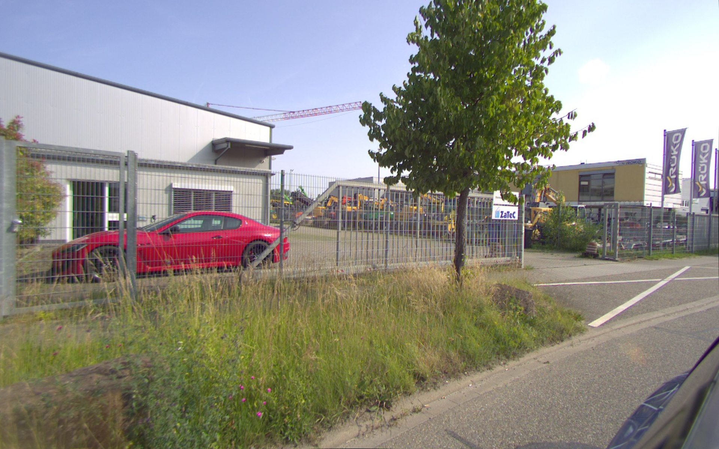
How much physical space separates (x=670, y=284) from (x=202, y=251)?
1111 cm

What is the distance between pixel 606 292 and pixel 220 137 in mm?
24865

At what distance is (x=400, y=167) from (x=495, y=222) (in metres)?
5.31

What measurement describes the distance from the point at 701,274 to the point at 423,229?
927cm

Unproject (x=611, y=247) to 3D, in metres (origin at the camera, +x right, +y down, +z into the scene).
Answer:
(12.01, 1.25, 17.40)

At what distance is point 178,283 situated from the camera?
6.41 m

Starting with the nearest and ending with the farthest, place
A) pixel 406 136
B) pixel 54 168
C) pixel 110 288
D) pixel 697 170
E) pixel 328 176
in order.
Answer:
pixel 406 136 → pixel 110 288 → pixel 328 176 → pixel 54 168 → pixel 697 170

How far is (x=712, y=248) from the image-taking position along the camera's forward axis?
19698mm

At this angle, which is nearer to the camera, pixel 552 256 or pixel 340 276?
pixel 340 276

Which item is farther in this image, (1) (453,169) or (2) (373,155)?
(2) (373,155)

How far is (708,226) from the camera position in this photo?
20300 mm

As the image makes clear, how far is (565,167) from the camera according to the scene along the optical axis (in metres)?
44.9

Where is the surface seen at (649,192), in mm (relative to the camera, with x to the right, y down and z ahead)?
(30182, -2681, 38042)

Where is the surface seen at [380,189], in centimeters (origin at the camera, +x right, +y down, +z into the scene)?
(58, -65, 830)

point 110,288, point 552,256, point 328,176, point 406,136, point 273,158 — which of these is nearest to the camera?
point 406,136

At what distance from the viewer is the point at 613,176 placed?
40.6m

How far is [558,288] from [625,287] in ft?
6.35

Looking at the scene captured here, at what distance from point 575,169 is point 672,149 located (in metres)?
27.9

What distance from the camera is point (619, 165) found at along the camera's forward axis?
40.0m

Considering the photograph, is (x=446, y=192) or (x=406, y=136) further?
(x=446, y=192)

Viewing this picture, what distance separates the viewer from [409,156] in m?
5.39

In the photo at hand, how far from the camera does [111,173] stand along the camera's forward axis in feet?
42.5

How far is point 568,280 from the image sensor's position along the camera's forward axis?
9000 mm
